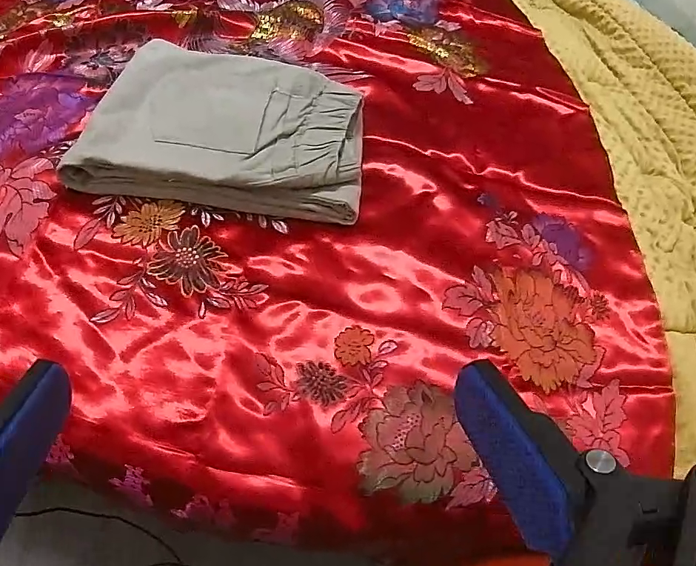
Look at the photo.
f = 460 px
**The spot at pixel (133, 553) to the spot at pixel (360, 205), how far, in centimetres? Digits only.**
63.0

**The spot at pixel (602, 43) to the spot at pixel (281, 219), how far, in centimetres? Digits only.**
87.8

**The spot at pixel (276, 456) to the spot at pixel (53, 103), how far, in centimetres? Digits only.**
47.6

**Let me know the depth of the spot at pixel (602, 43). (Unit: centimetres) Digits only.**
79.5

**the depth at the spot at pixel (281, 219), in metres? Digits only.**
0.405

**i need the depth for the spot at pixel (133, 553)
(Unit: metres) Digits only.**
0.577

